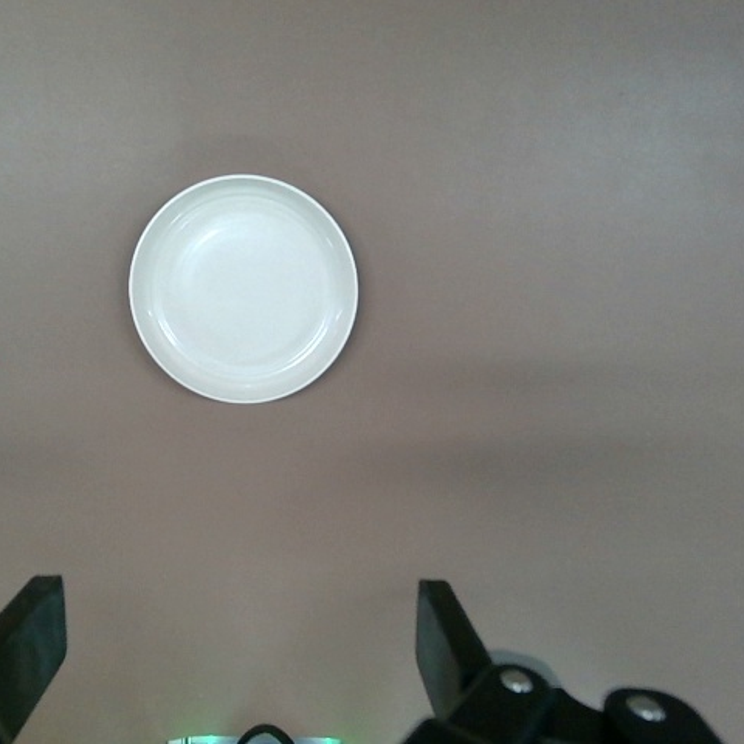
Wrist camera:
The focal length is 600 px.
How should I move — left/right, up/down — so the gripper aims at the beige plate near (245, 289), in centimetres? Round it. Use a full sentence.
To aim the arm at the beige plate near (245, 289), jog it 2 cm left and 9 cm up.

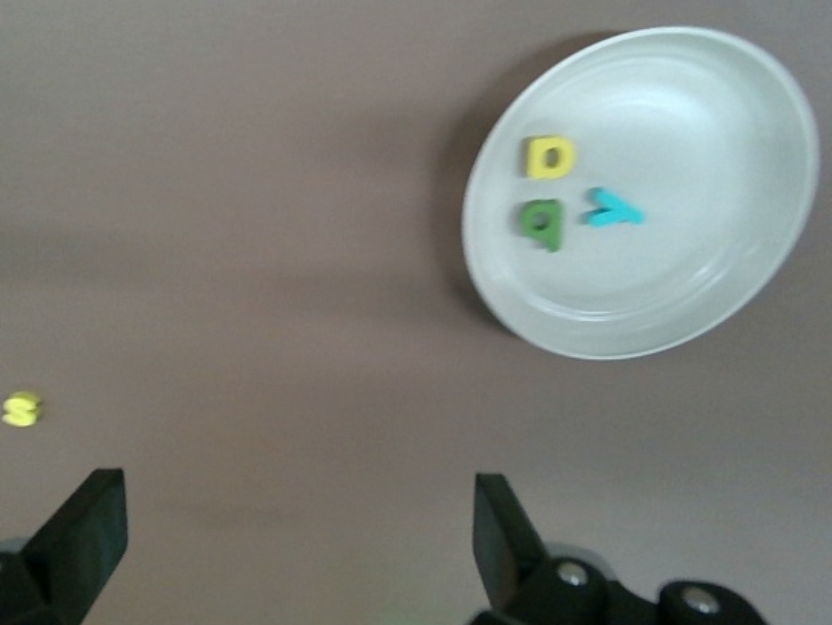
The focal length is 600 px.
How should I move — left/right, up/down — so the gripper aims at the beige plate near (740, 283), in centimetres? Round it. Use a full sentence.
To aim the arm at the beige plate near (740, 283), jog it 26 cm right and 3 cm up.

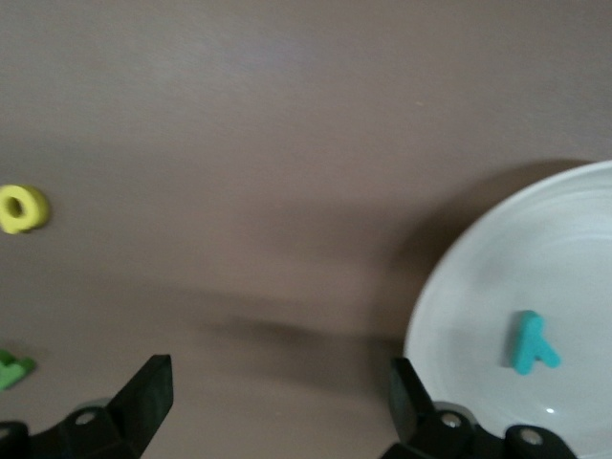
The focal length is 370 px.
How should I move — left/right, up/down — so the gripper aims at the beige plate near (535, 258), in centimetres? Round it. Use a full sentence.
To aim the arm at the beige plate near (535, 258), jog it 13 cm right and 4 cm up.

